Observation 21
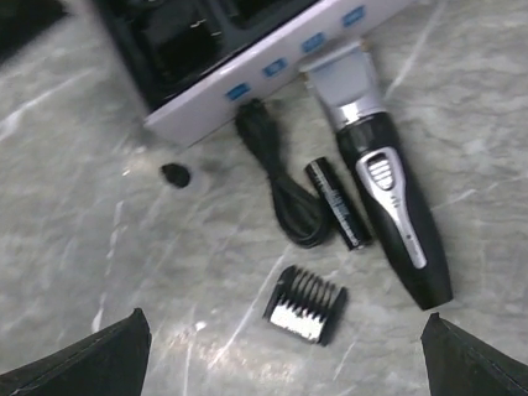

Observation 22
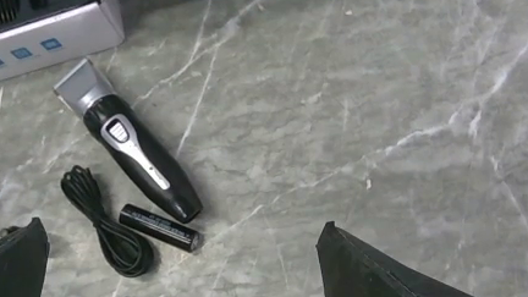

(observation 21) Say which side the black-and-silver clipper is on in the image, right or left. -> right
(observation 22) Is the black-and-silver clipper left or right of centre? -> left
